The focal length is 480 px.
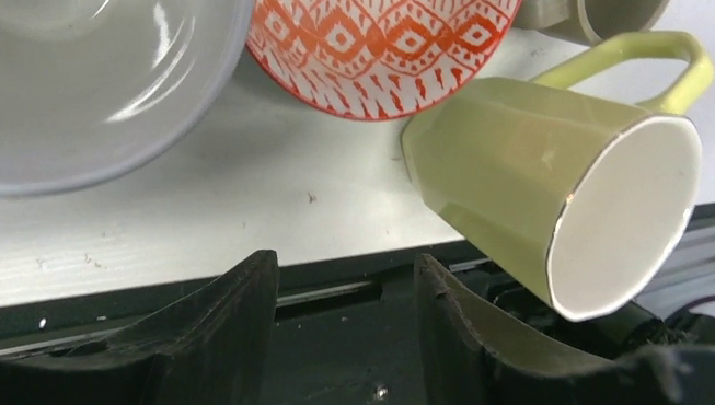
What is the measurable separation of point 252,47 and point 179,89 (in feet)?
0.163

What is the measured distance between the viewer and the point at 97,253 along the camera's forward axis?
0.655 ft

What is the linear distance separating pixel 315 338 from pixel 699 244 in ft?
1.434

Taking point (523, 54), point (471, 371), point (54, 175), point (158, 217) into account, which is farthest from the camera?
point (523, 54)

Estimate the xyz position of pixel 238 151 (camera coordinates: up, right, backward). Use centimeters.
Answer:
(2.2, -5.3, -21.0)

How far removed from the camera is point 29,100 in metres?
0.119

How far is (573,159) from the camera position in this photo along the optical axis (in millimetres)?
157

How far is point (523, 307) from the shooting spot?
0.357m

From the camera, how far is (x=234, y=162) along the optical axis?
0.695 feet

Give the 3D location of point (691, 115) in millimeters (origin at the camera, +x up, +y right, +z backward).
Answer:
(69, 267, -373)

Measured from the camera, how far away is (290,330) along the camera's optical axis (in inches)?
10.53

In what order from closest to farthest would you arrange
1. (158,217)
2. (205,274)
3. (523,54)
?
1. (158,217)
2. (205,274)
3. (523,54)

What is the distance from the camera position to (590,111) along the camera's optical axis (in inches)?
6.61

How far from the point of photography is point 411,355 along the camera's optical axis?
324 mm

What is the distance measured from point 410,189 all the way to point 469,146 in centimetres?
7.5

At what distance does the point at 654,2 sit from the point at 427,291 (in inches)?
8.04

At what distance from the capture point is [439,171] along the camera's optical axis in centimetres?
21.2

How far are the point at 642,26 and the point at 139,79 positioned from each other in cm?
22.5

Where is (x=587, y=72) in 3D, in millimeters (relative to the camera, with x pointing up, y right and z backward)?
(60, 107, -218)

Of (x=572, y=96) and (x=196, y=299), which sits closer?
(x=196, y=299)

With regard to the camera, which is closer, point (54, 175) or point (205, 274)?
point (54, 175)

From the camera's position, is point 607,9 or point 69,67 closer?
point 69,67

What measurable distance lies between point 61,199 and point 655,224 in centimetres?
24.0
